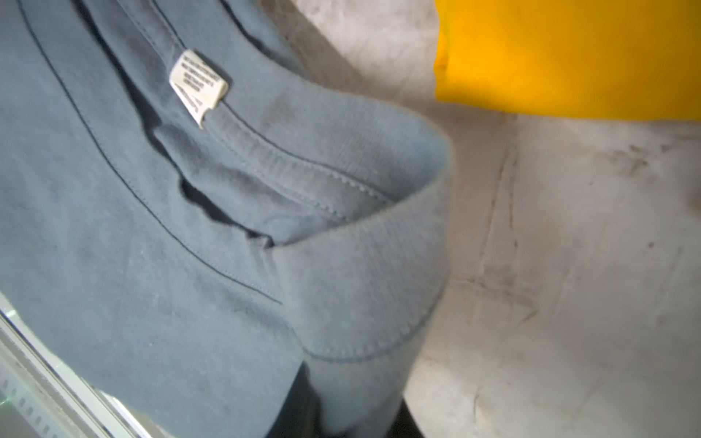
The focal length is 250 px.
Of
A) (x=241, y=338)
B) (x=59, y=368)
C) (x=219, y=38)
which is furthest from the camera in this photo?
(x=59, y=368)

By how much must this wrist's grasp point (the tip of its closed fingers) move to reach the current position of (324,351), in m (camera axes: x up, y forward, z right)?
(0.014, -0.023, -0.007)

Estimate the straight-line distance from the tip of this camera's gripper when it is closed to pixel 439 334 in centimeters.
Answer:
5.0

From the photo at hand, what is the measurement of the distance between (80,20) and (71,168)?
0.056 metres

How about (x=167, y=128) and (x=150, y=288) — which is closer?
(x=167, y=128)

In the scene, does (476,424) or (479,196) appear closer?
(479,196)

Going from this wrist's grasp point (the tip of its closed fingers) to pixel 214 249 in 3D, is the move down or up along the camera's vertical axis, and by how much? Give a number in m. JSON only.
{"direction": "up", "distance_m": 0.038}

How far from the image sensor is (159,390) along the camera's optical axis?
0.131 meters

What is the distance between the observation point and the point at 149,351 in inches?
5.04

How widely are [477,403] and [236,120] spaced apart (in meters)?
0.159

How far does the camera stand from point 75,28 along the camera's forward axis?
9.4 cm

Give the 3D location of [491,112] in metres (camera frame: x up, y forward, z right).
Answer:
(0.037, 0.093, 0.056)

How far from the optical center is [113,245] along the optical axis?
0.116 m

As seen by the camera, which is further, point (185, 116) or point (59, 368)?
point (59, 368)

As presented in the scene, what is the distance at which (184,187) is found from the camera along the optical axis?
9.9 cm

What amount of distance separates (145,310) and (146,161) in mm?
71

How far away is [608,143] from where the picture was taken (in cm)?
8.7

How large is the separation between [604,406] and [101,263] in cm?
23.9

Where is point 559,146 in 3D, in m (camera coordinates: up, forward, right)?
(0.025, 0.091, 0.079)

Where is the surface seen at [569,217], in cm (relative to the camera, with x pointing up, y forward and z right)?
(0.0, 9.5, 8.7)

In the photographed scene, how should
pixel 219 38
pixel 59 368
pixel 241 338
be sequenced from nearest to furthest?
pixel 219 38
pixel 241 338
pixel 59 368

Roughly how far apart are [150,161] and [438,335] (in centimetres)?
14.5

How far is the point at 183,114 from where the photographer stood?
92 millimetres

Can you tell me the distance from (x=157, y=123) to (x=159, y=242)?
4.7 centimetres

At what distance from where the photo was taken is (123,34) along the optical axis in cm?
9.1

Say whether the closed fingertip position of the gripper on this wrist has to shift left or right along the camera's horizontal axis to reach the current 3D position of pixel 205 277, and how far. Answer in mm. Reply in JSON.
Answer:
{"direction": "left", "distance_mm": 61}

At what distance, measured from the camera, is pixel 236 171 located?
91 millimetres
